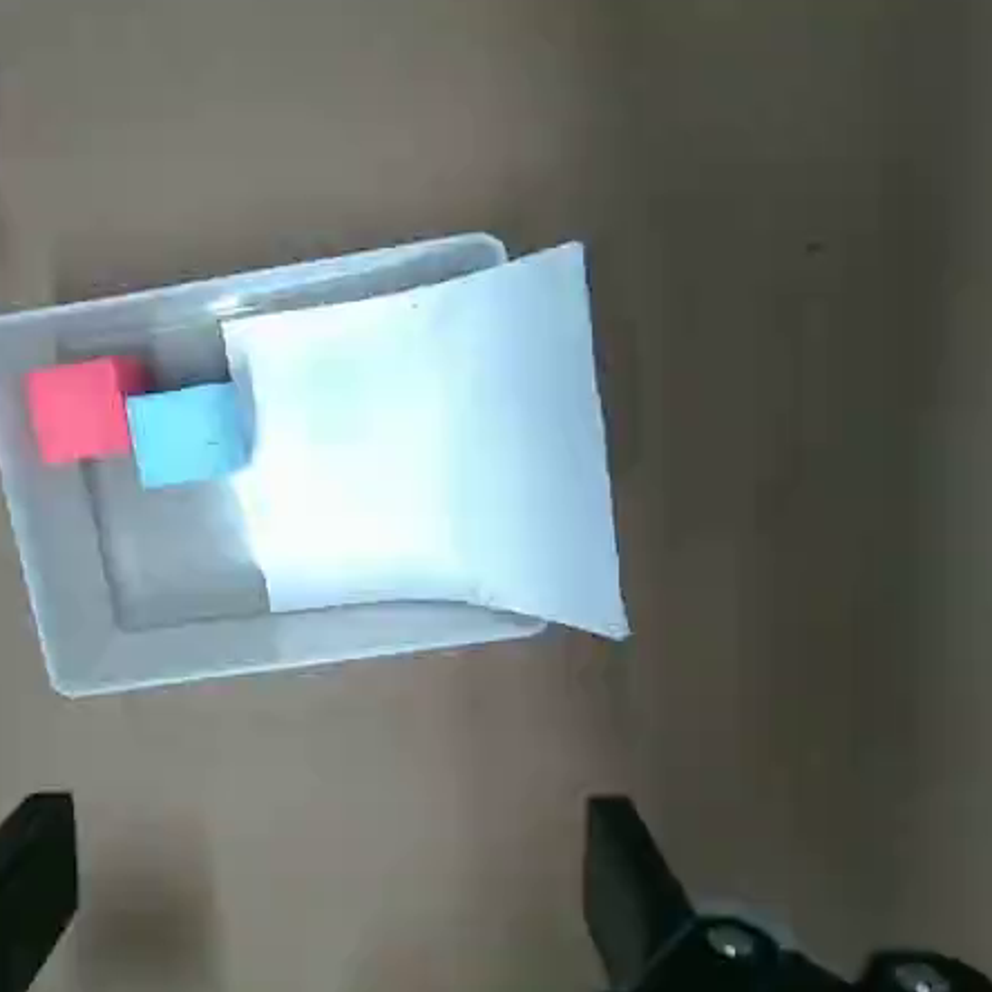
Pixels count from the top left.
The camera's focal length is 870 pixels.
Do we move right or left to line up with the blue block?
left
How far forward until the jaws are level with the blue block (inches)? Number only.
16
